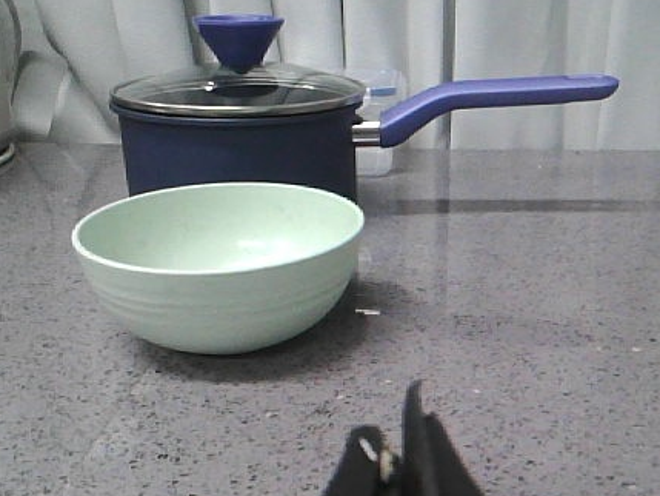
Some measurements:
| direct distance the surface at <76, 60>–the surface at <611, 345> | 63.7 cm |
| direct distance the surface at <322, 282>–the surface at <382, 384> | 5.1 cm |
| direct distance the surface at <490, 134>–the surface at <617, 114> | 12.2 cm |
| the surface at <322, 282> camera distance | 33.3 cm |
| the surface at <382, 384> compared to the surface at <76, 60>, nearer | the surface at <382, 384> |
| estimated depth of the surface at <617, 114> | 71.6 cm |
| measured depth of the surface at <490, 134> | 74.4 cm |
